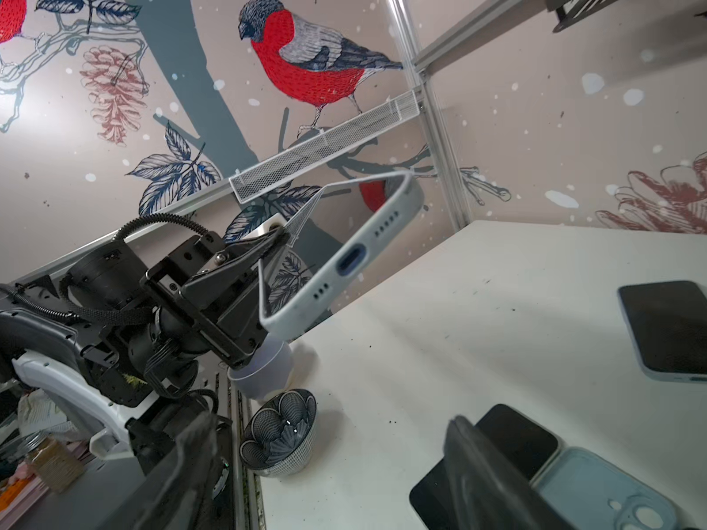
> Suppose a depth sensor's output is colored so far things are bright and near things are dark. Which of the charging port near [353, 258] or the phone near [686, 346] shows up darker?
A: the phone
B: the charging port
B
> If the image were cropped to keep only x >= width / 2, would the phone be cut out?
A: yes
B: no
B
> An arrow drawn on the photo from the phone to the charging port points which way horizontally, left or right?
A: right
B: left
B
